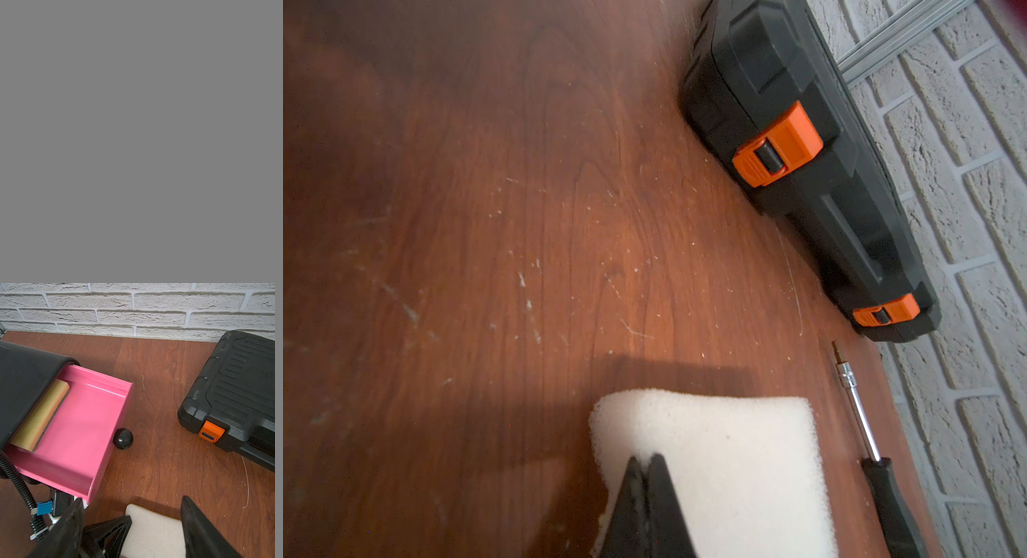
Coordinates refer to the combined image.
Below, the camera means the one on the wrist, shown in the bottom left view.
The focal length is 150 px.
[request] Between the dark underside near x=40, y=416 and the spot at x=149, y=437, what's closest to the camera?
[reply] The dark underside near x=40, y=416 is the nearer one.
[request] What's the as-the-crow-flies distance from the round black knob near x=123, y=438 to the dark underside near x=40, y=416 (centimetres)? Round it.
[reply] Looks like 13cm.
[request] In the actual world, the spot at x=209, y=526 is how far from the spot at x=222, y=421 (centimetres)? Round it.
[reply] Roughly 25cm in a straight line.
[request] Give an estimate of the distance between the spot at x=153, y=416 and the spot at x=149, y=437. Use centimetres. Round it.
[reply] It comes to 5cm.
